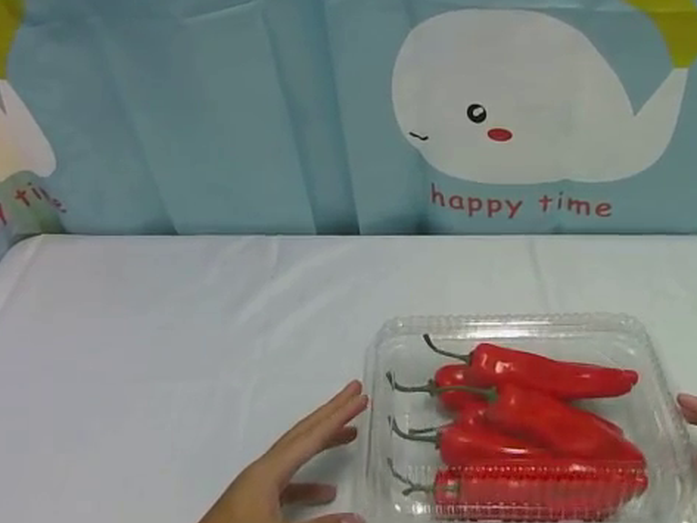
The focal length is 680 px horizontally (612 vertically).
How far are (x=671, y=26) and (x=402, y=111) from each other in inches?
9.50

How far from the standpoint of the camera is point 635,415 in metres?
0.547

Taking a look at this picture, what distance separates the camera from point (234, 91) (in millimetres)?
609

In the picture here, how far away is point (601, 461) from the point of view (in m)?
0.491

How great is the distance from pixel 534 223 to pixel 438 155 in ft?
0.442

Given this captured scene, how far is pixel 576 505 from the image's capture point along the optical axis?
48.5 centimetres

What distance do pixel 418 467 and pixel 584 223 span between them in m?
0.324

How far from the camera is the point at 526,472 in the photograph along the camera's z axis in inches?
18.78

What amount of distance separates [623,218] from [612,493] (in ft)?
1.043

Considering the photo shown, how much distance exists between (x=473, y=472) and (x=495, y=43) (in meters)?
0.360

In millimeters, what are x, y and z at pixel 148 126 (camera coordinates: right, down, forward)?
(-190, -143, 647)

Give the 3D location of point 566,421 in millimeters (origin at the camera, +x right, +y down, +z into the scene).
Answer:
(155, 124, 499)

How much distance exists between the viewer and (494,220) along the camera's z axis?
71.2 centimetres

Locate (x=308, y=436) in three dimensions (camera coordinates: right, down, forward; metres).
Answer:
(-0.026, 0.128, 0.481)

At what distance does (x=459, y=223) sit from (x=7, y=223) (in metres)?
0.499

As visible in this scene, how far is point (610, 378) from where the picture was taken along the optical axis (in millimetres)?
539

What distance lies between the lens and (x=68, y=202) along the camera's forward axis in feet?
2.464

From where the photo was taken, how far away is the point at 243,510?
443mm
